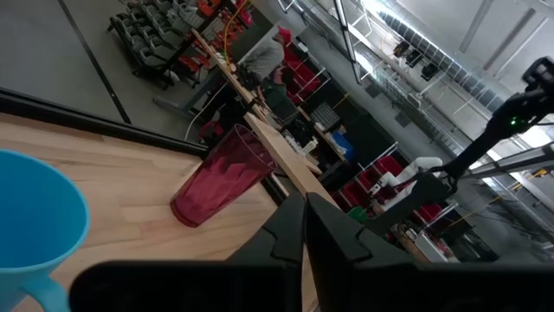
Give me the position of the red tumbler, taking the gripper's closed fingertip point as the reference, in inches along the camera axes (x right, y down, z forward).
(-2.6, -0.5, 11.1)

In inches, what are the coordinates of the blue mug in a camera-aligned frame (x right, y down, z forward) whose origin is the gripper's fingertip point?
(-6.9, 0.9, 3.5)

